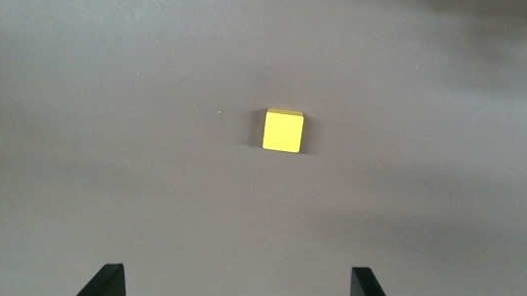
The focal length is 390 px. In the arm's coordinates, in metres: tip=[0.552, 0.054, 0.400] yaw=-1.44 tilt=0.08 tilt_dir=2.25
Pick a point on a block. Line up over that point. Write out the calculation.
Block: at (283, 132)
Going straight down, the gripper lands at: (275, 137)
Offset right in the picture ≈ 0.011 m
Offset up in the picture ≈ 0.008 m
Picture right, in the arm's axes = (cos(yaw), sin(yaw)) = (cos(-1.44), sin(-1.44)) = (0.130, -0.991)
Picture up, in the arm's axes = (-sin(yaw), cos(yaw)) = (0.991, 0.130)
Move = offset right × picture right + offset up × picture up = 0.011 × (0.130, -0.991) + 0.008 × (0.991, 0.130) = (0.009, -0.010) m
Target = tip + move = (0.552, 0.054) + (0.009, -0.010) = (0.561, 0.044) m
Length of the move = √(0.009² + (-0.010)²) = 0.013 m
Already lined up (within 0.02 m)? 0.013 < 0.02, so yes
